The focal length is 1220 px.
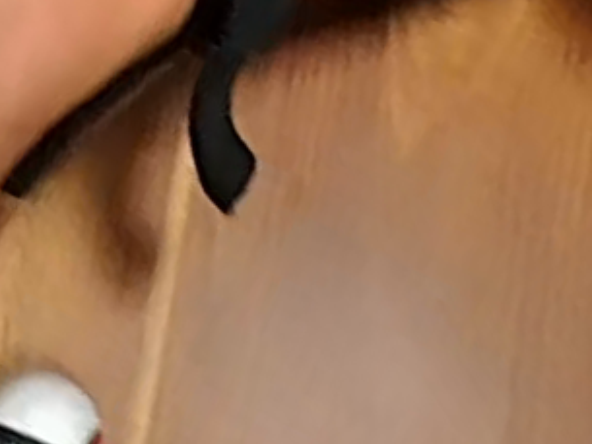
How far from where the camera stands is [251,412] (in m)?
0.339

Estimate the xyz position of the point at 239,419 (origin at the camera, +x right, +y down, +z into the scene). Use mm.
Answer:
(-16, 53, 337)

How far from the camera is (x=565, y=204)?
0.371 meters

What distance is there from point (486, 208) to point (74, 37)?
0.188m

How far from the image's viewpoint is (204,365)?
339 mm

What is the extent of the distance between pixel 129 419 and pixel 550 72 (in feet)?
0.535

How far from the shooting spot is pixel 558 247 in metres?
0.368

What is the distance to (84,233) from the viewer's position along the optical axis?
33.8cm

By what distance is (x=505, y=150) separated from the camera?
0.374m

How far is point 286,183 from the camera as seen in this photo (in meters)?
0.359

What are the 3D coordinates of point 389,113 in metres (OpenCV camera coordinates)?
(0.027, -0.033, 0.373)

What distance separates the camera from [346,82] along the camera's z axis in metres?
0.374

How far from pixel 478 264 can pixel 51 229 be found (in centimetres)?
12.3

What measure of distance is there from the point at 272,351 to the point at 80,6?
158 mm

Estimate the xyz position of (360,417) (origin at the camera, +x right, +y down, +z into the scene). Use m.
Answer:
(0.016, 0.053, 0.344)

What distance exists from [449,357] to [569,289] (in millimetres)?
41

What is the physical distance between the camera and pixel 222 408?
0.337 meters

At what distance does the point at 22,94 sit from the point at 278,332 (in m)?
0.155
